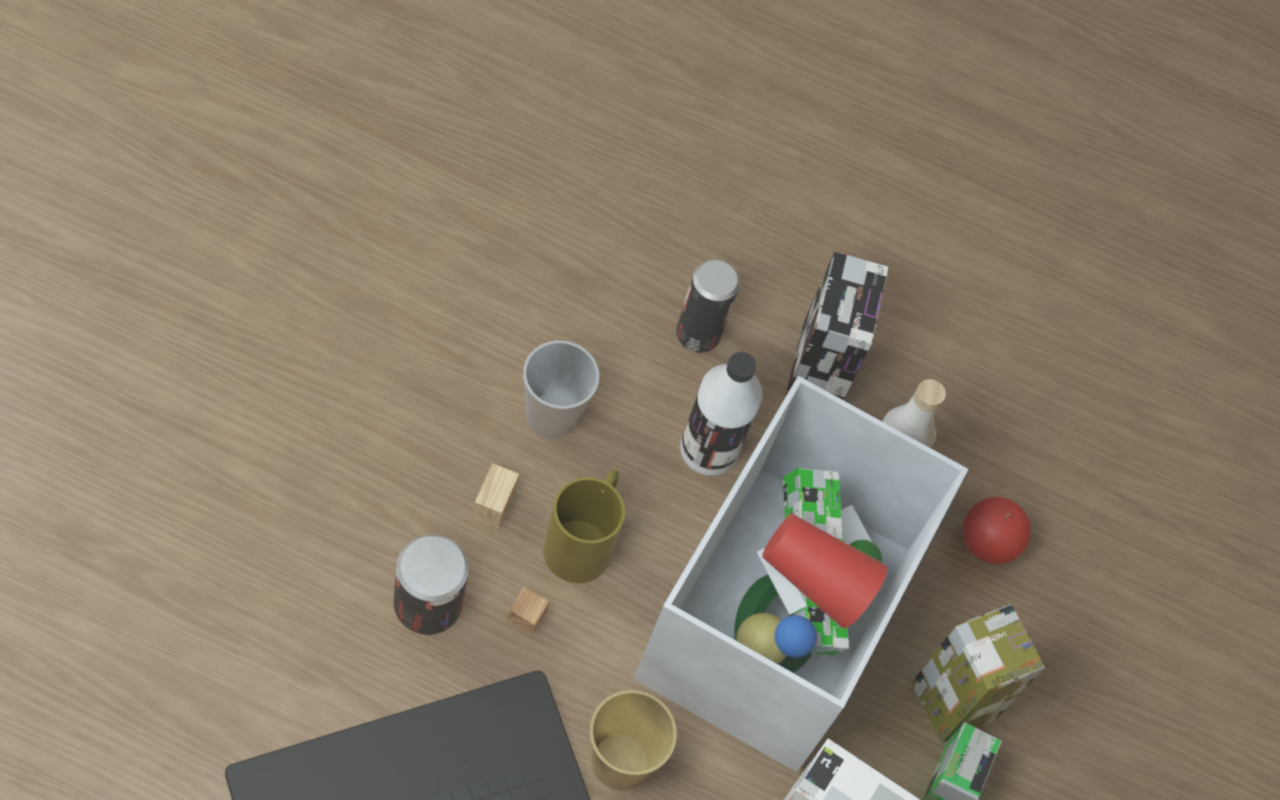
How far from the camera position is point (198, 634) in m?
2.17

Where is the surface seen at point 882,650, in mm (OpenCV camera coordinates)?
(267, 275, 2273)

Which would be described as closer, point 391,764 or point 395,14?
point 391,764

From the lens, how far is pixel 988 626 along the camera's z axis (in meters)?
2.10

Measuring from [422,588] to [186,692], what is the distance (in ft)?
0.90

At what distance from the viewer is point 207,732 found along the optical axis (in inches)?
83.83

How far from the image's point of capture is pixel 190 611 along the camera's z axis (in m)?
2.18

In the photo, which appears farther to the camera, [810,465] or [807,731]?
[810,465]

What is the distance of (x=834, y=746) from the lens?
1986mm

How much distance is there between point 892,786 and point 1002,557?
40.6 centimetres

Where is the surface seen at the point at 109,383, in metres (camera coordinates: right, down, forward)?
(-0.587, -0.018, 2.288)

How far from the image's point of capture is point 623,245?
8.066 feet

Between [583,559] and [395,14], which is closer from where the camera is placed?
[583,559]

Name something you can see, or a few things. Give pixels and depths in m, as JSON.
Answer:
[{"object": "cube", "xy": [528, 610], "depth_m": 2.203}, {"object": "mug", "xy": [584, 520], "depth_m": 2.285}]

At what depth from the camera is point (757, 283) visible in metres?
2.46

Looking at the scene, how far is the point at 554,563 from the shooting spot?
223.8cm

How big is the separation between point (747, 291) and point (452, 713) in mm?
631

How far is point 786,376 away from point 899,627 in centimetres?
32.6
